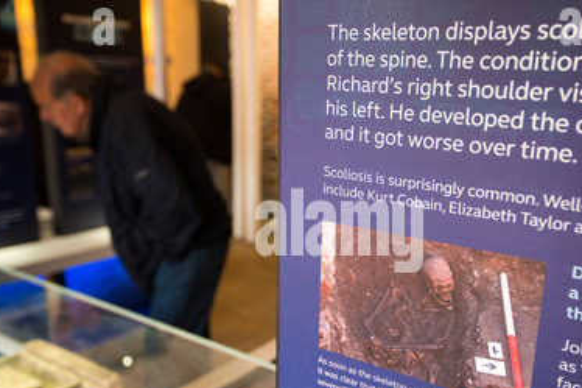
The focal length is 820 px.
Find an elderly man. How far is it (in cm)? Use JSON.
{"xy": [143, 186], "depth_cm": 290.2}
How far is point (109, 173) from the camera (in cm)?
293.4
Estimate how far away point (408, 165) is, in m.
1.389
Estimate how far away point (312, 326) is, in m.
1.526
